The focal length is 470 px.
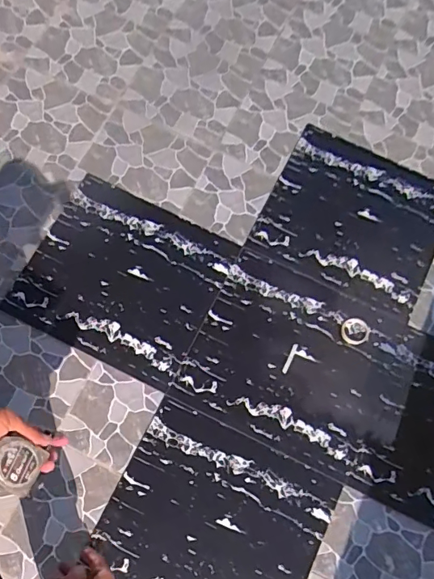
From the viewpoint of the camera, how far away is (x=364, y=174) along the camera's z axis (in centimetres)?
195.7

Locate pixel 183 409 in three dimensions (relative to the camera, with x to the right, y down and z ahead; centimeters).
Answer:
(-10.1, 36.4, 139.6)

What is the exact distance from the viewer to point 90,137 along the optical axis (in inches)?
71.49

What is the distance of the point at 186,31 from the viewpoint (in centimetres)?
214.7

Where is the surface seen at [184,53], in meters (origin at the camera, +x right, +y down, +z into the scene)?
(-0.157, -0.807, 2.060)

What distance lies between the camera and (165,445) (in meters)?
1.33

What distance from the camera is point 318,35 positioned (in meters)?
2.21

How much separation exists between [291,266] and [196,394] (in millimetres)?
554

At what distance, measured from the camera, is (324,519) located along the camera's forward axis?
1.31 m

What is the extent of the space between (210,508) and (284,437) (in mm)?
315

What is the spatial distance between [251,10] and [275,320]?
1.22 m

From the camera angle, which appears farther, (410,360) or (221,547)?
(410,360)

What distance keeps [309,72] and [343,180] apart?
455 millimetres

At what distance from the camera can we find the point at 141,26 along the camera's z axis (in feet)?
6.88

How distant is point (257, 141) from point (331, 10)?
0.64 meters

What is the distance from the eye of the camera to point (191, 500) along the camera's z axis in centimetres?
126.0

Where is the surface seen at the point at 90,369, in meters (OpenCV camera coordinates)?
(-0.392, 0.243, 1.406)

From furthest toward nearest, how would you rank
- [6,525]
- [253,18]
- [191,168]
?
[253,18]
[191,168]
[6,525]

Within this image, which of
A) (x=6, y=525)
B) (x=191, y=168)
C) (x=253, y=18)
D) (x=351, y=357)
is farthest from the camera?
(x=253, y=18)

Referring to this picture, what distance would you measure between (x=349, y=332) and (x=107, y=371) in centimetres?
79.3

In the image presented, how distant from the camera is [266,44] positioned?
211.1cm

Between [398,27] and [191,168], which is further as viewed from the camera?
[398,27]

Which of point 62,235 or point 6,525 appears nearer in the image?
point 6,525
